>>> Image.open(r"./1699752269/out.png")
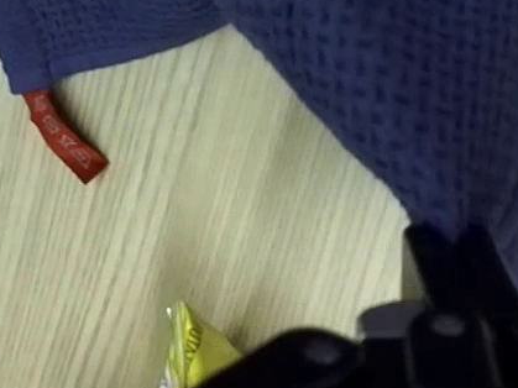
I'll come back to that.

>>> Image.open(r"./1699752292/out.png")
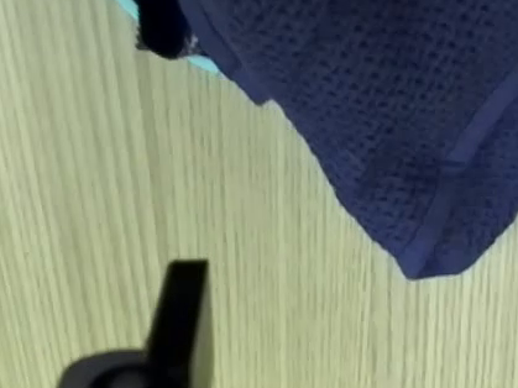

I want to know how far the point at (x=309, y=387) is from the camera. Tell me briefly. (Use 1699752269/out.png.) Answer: 113 millimeters.
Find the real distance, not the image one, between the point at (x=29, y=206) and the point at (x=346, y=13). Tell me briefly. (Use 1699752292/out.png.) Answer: 182 millimeters
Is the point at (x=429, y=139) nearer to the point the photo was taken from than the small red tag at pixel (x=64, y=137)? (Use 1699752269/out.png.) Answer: Yes.
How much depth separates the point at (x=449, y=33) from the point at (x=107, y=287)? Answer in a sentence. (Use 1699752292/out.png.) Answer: The gap is 134 millimeters.
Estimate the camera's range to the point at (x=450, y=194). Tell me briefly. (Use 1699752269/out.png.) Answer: 159 millimeters or so.
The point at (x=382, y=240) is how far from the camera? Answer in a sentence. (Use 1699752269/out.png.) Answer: I'd say 354 millimeters.
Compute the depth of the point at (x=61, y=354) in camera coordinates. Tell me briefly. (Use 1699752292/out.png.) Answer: 394 millimeters, roughly.
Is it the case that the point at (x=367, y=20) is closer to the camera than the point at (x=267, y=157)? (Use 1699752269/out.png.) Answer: Yes.
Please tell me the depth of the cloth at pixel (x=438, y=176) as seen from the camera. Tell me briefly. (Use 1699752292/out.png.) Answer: 272 millimeters or so.
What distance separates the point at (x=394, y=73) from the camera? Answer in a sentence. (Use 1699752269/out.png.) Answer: It's about 162 millimeters away.
